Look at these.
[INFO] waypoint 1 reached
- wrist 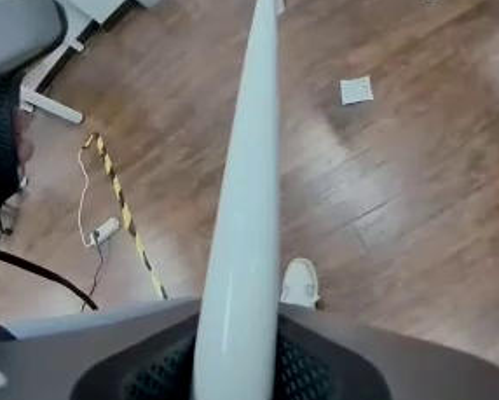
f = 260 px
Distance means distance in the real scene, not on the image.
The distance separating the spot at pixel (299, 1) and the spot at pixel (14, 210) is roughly 9 ft.
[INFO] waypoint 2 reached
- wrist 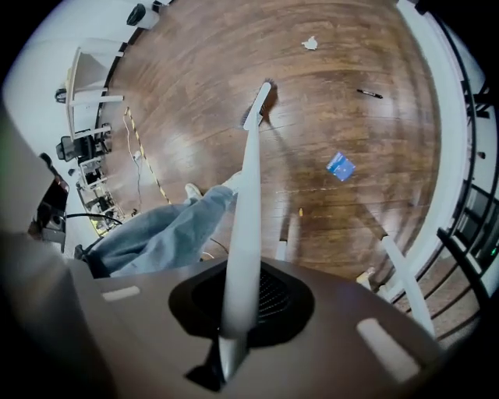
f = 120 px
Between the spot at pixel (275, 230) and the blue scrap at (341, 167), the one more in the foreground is the blue scrap at (341, 167).
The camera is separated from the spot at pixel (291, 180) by 2 ft.
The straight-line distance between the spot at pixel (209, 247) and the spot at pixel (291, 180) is 4 ft.
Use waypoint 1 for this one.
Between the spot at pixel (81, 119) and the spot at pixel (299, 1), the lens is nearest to the spot at pixel (299, 1).
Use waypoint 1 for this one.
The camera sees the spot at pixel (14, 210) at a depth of 6 ft.
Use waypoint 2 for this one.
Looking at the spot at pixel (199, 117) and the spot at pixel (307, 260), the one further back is the spot at pixel (307, 260).
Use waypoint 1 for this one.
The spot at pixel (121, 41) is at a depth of 5 ft.
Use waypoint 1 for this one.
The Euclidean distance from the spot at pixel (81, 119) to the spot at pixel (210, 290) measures 6 ft.
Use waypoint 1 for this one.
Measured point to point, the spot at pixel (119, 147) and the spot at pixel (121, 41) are 3 ft apart.
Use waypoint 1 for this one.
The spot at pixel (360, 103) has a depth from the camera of 3 ft.
